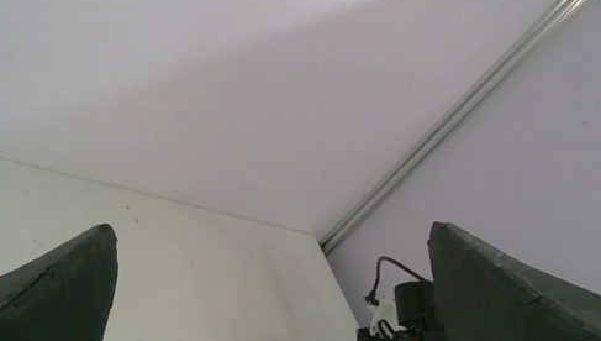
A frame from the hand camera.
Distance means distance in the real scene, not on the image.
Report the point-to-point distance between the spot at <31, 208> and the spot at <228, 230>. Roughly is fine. 37 cm.
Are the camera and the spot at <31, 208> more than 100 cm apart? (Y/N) N.
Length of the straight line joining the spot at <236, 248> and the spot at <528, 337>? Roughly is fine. 92 cm.
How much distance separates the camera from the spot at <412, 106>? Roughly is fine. 103 cm.
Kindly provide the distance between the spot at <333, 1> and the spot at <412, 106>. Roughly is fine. 32 cm.
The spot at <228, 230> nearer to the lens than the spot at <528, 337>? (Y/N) N.
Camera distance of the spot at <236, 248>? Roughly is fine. 99 cm.
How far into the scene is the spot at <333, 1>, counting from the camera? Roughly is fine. 79 cm.
